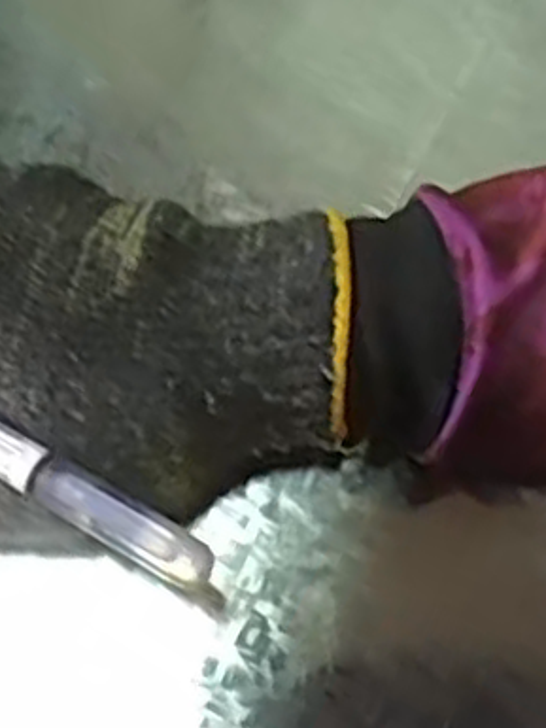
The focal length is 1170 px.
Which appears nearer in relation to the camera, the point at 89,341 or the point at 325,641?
the point at 89,341

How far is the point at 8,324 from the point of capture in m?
0.274

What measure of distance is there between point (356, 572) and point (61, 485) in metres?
0.104

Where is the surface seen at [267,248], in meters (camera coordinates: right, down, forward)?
(-0.001, -0.029, 0.299)

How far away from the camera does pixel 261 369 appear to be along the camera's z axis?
0.287 meters

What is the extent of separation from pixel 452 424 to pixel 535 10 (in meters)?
0.172

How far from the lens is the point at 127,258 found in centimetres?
28.8

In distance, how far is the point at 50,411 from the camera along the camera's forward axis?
278 millimetres

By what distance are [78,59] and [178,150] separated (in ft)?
0.152

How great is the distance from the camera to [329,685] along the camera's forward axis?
0.326 metres

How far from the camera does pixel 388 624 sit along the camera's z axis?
1.093ft

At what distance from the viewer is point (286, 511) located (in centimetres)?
33.6

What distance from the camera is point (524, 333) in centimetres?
29.2

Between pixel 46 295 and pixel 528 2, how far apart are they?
213 mm

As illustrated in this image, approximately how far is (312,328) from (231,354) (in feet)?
0.068

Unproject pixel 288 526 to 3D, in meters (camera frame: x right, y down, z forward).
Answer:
(0.004, 0.045, 0.335)

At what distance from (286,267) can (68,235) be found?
56mm

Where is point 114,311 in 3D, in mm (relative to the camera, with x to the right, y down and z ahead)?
(-38, -13, 280)

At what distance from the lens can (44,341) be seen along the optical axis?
275 mm
